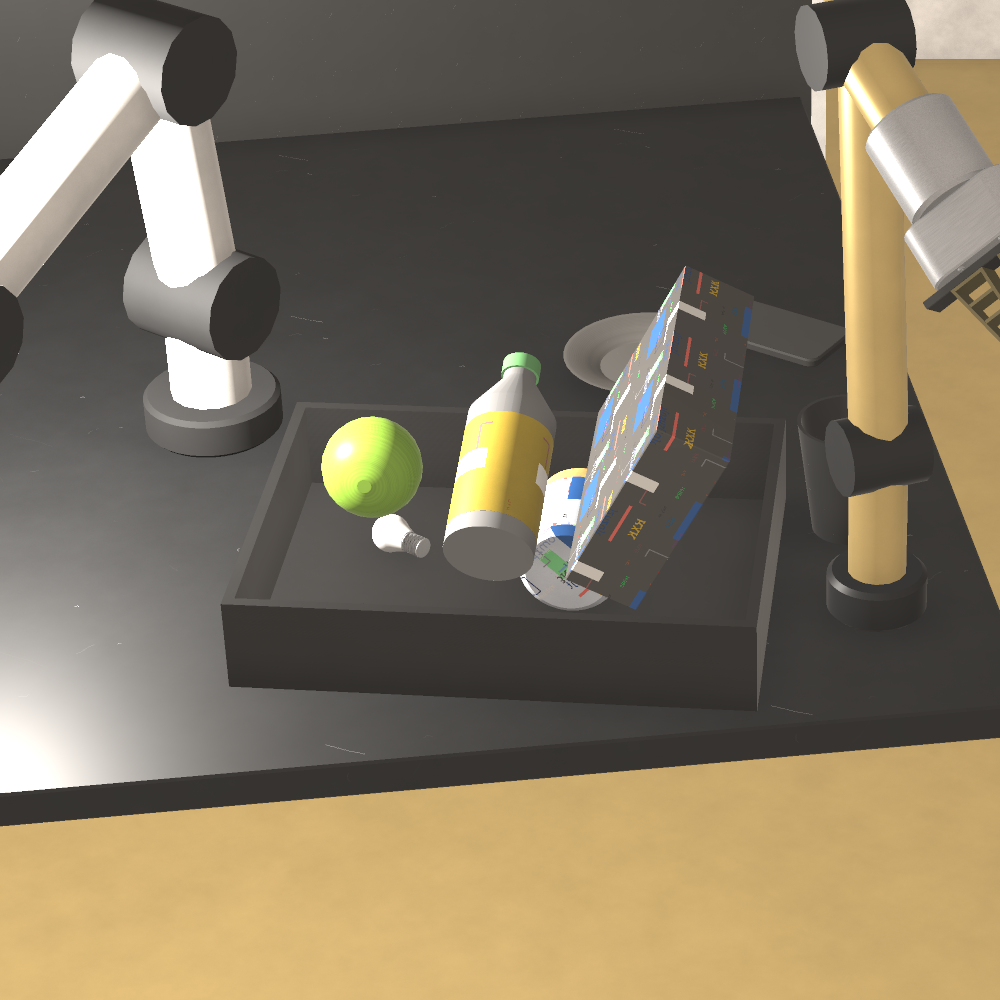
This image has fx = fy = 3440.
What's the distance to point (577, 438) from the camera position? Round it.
9 feet

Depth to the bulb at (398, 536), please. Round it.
9 feet

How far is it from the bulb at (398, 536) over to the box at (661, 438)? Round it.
1 foot

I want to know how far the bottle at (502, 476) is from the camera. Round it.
9 feet

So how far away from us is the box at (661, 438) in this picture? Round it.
8 feet

